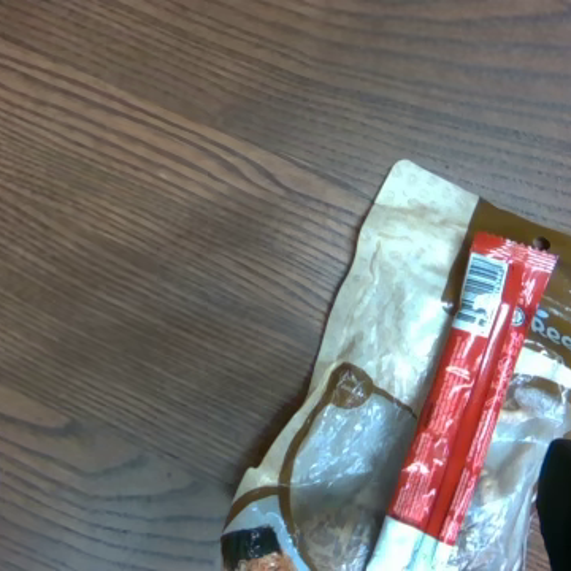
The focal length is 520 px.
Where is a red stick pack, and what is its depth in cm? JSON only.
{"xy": [509, 268], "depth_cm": 21.4}
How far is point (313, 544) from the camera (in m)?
0.226
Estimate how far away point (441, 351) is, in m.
0.224
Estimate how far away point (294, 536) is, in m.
0.229
